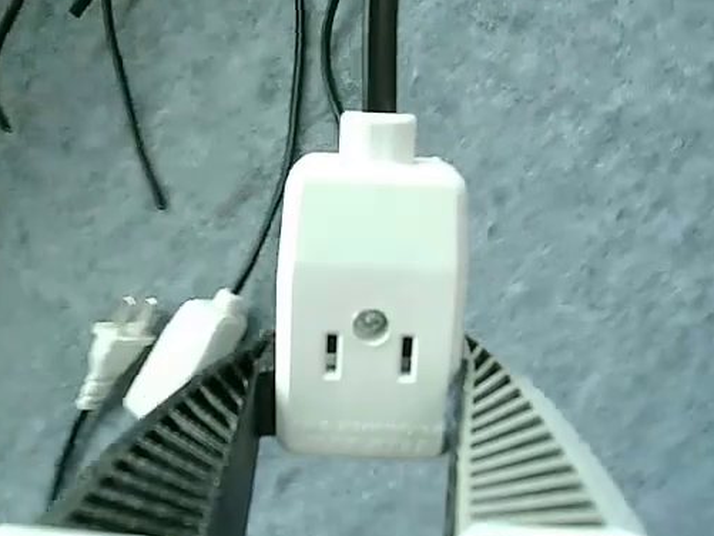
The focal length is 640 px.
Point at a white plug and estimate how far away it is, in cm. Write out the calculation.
Pixel: (374, 233)
Edge pixels: (278, 279), (465, 289)
Span in pixels = sqrt((465 - 278)^2 + (289 - 279)^2) = 187 px
Real span: about 3.1 cm
Depth = focal length * real span / span in pixels = 640 * 3.1 / 187 = 10.6 cm
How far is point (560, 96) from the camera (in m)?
0.232
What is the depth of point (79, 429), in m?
0.275
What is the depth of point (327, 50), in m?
0.262
